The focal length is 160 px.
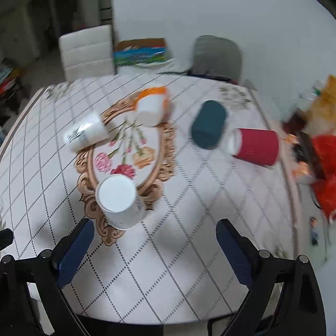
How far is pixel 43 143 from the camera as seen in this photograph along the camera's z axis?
1.156 feet

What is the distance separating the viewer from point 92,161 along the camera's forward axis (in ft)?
1.107

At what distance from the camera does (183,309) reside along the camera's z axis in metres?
0.210

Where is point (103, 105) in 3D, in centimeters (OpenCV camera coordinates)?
(-19.3, -19.5, 43.8)

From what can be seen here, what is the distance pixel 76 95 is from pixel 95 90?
0.076 m

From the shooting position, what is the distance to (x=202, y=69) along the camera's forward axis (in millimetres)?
926

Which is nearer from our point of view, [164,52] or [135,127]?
[135,127]

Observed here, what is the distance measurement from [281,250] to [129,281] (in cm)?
35.6

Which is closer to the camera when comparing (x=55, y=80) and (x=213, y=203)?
(x=213, y=203)

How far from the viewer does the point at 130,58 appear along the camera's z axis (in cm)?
82.7

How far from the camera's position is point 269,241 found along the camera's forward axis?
29.0 cm

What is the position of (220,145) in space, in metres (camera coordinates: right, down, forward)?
(0.137, -0.060, 0.401)

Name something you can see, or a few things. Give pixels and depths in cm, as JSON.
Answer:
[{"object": "table", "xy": [181, 232], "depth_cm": 28.8}, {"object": "red cup", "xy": [254, 146], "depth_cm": 33.4}]

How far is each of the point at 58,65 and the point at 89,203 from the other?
11.533 feet

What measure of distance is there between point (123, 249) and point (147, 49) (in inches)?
40.67

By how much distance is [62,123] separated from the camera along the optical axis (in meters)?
0.393

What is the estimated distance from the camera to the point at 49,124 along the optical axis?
390 millimetres

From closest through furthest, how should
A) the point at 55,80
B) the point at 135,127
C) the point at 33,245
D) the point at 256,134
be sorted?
1. the point at 33,245
2. the point at 256,134
3. the point at 135,127
4. the point at 55,80
